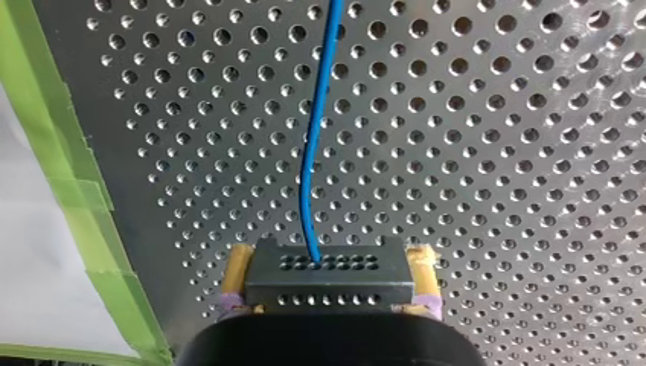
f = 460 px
deeper of the spot at (84,125) and the spot at (579,142) - the spot at (84,125)
Euclidean the spot at (579,142)–the spot at (282,180) - 17 centimeters
the spot at (84,125) → the spot at (447,282) length - 26 centimeters
more remote of the spot at (223,107) and the spot at (544,273) - the spot at (544,273)
the spot at (151,261) distance to camera - 36 centimeters
the spot at (282,180) observed depth - 29 centimeters
